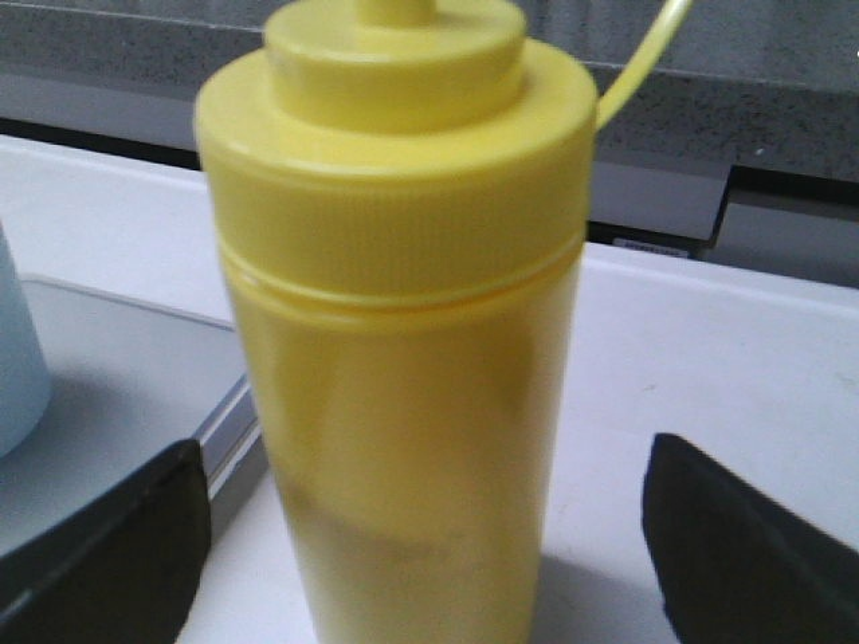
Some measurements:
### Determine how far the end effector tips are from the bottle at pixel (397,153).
The gap is 61 millimetres.

